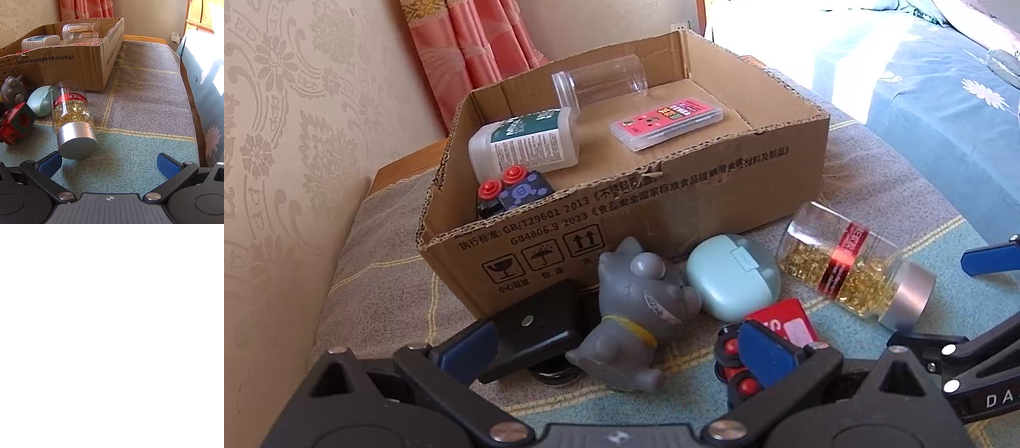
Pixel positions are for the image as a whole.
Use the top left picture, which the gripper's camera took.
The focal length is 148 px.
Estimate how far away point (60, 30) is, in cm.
37.2
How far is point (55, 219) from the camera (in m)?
0.041
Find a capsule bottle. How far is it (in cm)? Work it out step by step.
Location: (72, 119)
Opposite edges: (52, 124), (92, 116)
Size in the image = sqrt((92 - 52)^2 + (124 - 116)^2) = 41 px
Real size ≈ 4.3 cm
Depth = focal length * real size / size in the image = 148 * 4.3 / 41 = 15.5 cm
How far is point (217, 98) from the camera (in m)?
0.554
